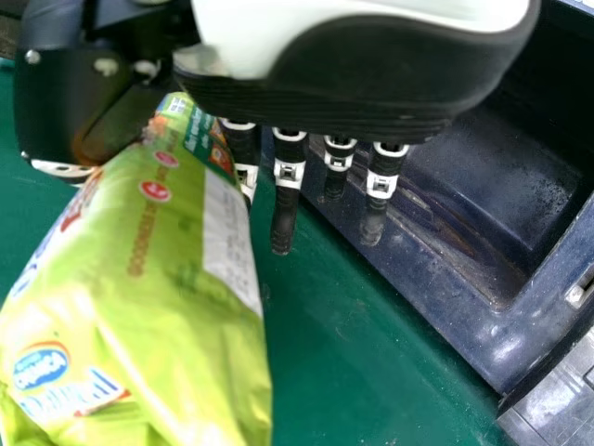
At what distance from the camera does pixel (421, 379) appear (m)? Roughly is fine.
0.16
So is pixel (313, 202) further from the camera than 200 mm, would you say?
yes
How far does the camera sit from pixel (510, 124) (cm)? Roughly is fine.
40
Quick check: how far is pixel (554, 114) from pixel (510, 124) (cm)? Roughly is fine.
8
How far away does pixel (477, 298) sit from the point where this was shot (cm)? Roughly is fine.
17
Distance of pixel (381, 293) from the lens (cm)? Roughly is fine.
21
